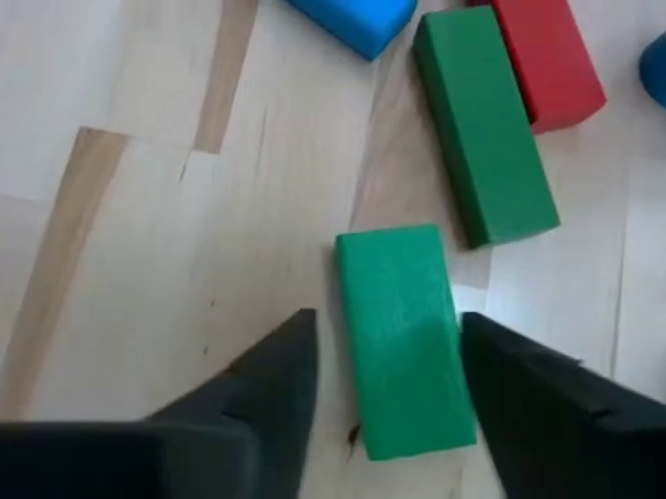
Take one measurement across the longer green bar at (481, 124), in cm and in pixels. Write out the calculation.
Real size: about 2.7 cm
Edge pixels: (437, 138), (524, 111)
Size in the image = sqrt((524 - 437)^2 + (138 - 111)^2) = 91 px
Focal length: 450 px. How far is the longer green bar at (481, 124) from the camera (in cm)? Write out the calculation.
Depth = focal length * real size / size in the image = 450 * 2.7 / 91 = 13.4 cm
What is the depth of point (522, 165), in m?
0.132
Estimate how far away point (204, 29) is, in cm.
14.6
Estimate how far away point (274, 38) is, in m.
0.147
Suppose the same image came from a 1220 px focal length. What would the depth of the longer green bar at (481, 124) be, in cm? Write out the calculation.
Depth = focal length * real size / size in the image = 1220 * 2.7 / 91 = 36.2 cm
